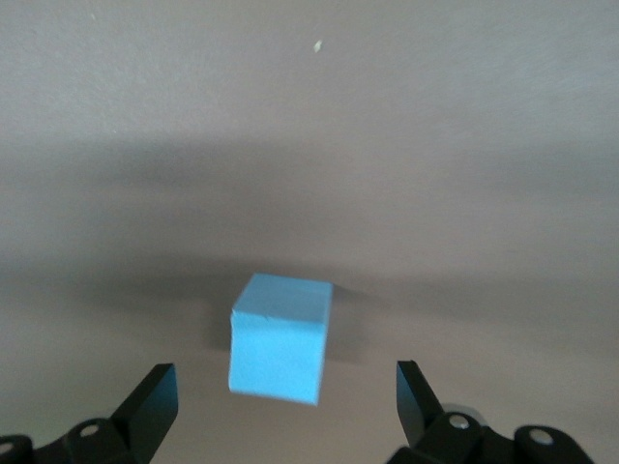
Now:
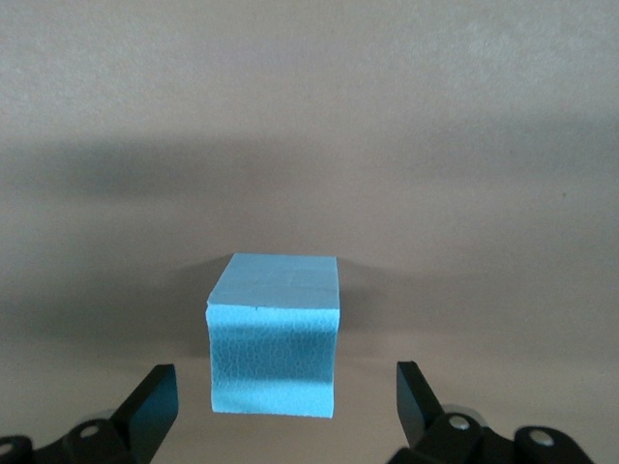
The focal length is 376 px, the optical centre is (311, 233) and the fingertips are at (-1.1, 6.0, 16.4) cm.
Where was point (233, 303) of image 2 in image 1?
[251, 312]
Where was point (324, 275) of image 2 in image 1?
[319, 296]
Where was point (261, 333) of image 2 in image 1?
[270, 335]
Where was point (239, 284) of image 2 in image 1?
[256, 298]
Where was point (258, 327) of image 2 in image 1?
[268, 331]
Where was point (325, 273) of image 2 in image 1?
[320, 295]
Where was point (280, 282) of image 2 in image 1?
[286, 299]
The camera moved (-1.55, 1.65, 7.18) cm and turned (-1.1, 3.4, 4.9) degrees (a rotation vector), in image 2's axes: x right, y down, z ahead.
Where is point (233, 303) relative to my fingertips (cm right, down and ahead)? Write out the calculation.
In image 1: (251, 312)
Lens distortion: small
Without the rotation = (251, 312) rotated by (1.1, -3.4, -4.9) degrees = (235, 311)
Disparity in y = 311 - 303 = 8 px, too small to triangulate
Depth by eye: about 15.3 cm
Right of the camera = (x - centre x) * depth / focal length = (233 - 311) * 15.3 / 376 = -3.2 cm
Down from the camera = (y - centre y) * depth / focal length = (303 - 233) * 15.3 / 376 = 2.8 cm
Offset = (right, down, depth) - fingertips = (-3.2, 2.8, 15.3) - (-1.1, 6.0, 16.4) = (-2.1, -3.2, -1.1) cm
If I closed now, would that point be between the fingertips? no
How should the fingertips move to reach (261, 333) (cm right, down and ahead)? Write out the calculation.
In image 1: (270, 335)
Lens distortion: small
Without the rotation = (270, 335) rotated by (1.1, -3.4, -4.9) degrees = (256, 332)
Disparity in x = 256 - 261 = -5 px, too small to triangulate
Depth by eye: about 15.3 cm
Right of the camera = (x - centre x) * depth / focal length = (261 - 311) * 15.3 / 376 = -2.0 cm
Down from the camera = (y - centre y) * depth / focal length = (333 - 233) * 15.3 / 376 = 4.1 cm
Offset = (right, down, depth) - fingertips = (-2.0, 4.1, 15.3) - (-1.1, 6.0, 16.4) = (-0.9, -1.9, -1.1) cm
If I closed now, would that point be between the fingertips? no
